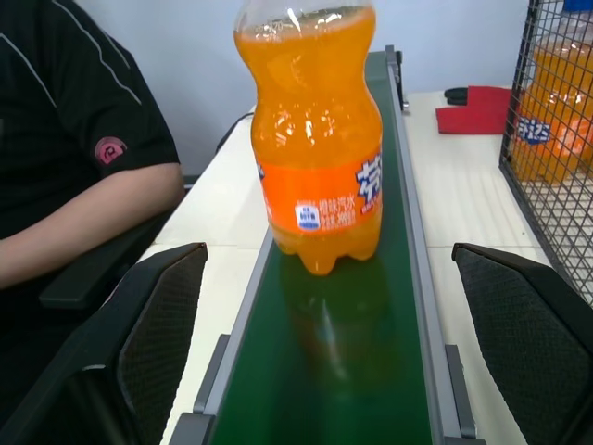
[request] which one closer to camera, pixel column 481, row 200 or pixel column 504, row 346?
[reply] I'd say pixel column 504, row 346.
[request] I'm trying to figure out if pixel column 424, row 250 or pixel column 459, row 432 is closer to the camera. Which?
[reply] Pixel column 459, row 432, by the look of it.
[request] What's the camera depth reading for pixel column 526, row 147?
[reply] The depth is 0.342 m.
